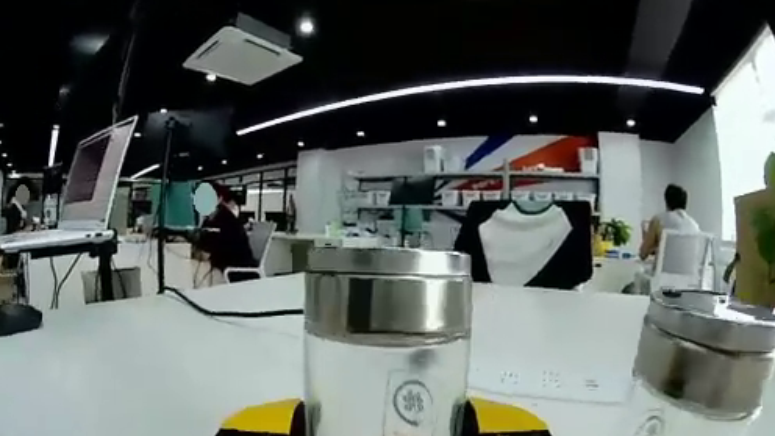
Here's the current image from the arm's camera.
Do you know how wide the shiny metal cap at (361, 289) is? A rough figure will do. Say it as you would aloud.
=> Two centimetres.
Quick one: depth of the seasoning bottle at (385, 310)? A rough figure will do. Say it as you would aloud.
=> Eight centimetres.
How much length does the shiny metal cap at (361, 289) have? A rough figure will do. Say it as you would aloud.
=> Five centimetres.
